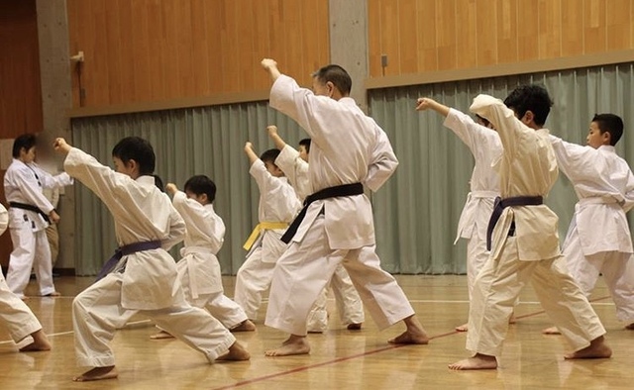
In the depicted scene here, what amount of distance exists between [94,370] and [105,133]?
8.63 meters

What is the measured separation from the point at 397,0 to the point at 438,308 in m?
4.38

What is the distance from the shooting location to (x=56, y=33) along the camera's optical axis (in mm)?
13008

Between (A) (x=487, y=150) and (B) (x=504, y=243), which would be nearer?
(B) (x=504, y=243)

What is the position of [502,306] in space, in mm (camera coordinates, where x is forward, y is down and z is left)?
(4195, 500, -834)

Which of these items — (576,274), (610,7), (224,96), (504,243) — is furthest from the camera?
(224,96)

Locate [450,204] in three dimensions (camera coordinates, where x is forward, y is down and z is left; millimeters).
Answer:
(10039, 101, -1432)

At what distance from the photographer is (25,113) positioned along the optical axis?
13531 mm

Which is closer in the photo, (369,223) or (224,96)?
(369,223)

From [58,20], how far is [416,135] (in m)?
5.71

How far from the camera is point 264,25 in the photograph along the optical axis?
11305 millimetres

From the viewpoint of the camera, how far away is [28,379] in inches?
178

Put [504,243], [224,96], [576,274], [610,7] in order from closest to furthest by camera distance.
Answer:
[504,243], [576,274], [610,7], [224,96]

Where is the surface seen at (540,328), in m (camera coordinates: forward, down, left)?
(5.74, 0.82, -1.37)

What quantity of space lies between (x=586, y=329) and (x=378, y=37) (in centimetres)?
654

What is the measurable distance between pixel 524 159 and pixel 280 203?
9.96 ft

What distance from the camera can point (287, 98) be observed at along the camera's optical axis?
4.84 metres

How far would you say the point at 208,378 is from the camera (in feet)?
14.1

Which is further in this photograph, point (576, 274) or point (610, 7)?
point (610, 7)

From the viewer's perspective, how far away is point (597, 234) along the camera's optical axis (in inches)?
219

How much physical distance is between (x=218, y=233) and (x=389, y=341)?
169 centimetres

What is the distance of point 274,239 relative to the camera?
6996 millimetres

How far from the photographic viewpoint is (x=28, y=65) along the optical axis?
13.6m
